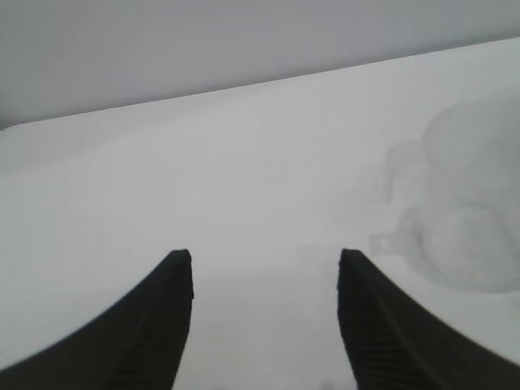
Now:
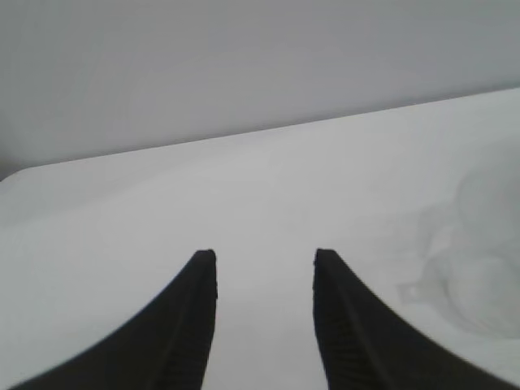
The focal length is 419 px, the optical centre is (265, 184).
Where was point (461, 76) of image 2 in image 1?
[468, 23]
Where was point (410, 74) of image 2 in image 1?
[411, 21]
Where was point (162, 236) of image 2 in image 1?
[138, 188]
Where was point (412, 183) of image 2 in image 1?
[401, 134]
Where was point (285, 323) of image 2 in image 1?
[248, 272]
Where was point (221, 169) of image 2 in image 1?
[206, 123]
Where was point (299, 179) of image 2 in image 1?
[283, 132]
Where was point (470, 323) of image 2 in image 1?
[442, 275]
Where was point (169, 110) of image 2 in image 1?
[155, 64]
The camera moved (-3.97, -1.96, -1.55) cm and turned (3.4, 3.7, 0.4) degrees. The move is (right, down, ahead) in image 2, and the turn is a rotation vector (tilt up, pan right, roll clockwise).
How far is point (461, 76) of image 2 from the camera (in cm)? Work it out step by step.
Match in image 1: (468, 23)
Lens distortion: small
Corrected for the turn = (468, 23) rotated by (-3.4, -3.7, -0.4) degrees = (431, 54)
Disparity in x = 431 - 461 = -30 px
Pixels from centre = 431 - 265 = 166 px
Depth = (focal length · move right - pixels from centre · move ahead) / disparity = (419 · (-3.97) - 166 · (-1.55)) / (-30) = (-1663.43 - (-257.3)) / (-30) = -1406.13 / (-30) = 46.9 cm
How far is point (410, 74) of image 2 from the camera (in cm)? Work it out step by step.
Match in image 1: (411, 21)
Lens distortion: small
Corrected for the turn = (411, 21) rotated by (-3.4, -3.7, -0.4) degrees = (378, 51)
Disparity in x = 378 - 410 = -32 px
Pixels from centre = 378 - 265 = 113 px
Depth = (focal length · move right - pixels from centre · move ahead) / disparity = (419 · (-3.97) - 113 · (-1.55)) / (-32) = (-1663.43 - (-175.15)) / (-32) = -1488.28 / (-32) = 46.5 cm
